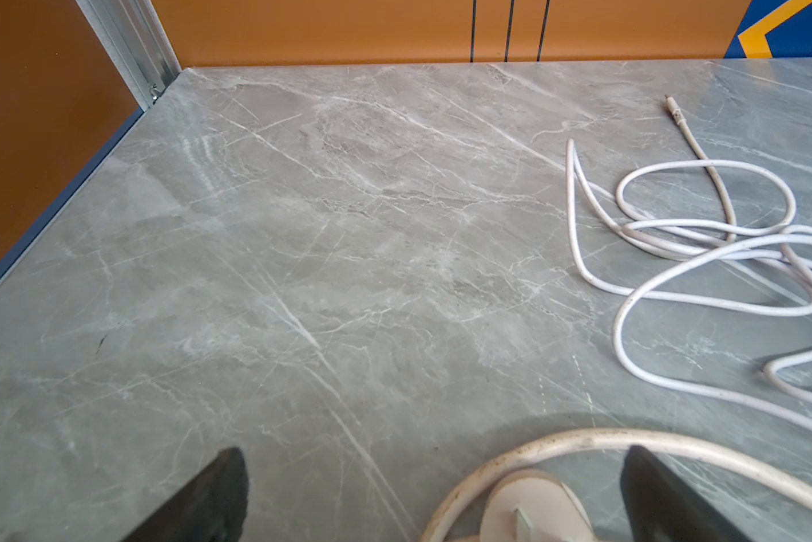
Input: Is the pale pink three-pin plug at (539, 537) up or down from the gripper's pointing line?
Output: down
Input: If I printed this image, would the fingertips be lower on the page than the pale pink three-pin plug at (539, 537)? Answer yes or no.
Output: no
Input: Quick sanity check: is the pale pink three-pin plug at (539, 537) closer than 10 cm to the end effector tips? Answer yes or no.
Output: yes
